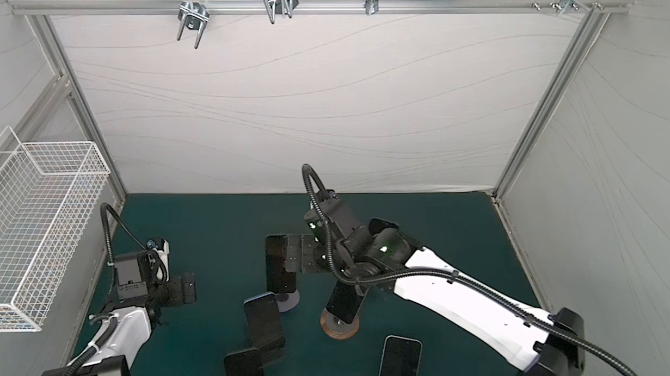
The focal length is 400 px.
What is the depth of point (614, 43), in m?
0.857
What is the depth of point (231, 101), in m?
1.035
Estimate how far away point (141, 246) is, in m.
0.805
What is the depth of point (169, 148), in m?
1.149
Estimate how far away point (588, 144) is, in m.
0.914
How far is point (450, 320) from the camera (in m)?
0.525
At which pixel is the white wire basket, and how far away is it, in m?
(3, 250), 0.704 m
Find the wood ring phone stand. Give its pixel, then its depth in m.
(335, 328), 0.950 m
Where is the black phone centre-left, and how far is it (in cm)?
(263, 317), 82.2 cm
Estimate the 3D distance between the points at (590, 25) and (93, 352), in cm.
114.0
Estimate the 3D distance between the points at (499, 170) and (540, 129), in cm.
18.8
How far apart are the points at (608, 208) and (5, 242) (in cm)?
120.1
